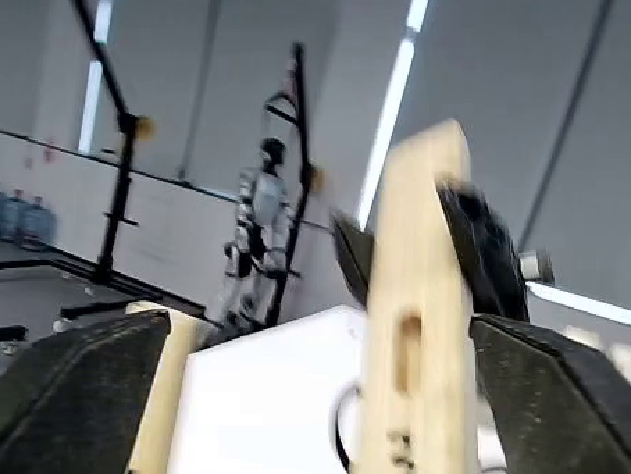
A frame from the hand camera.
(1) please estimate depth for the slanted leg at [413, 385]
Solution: Roughly 0.156 metres.
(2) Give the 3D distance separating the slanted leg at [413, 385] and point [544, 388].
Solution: Roughly 0.096 metres.
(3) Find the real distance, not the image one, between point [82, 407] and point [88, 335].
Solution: Roughly 0.012 metres.
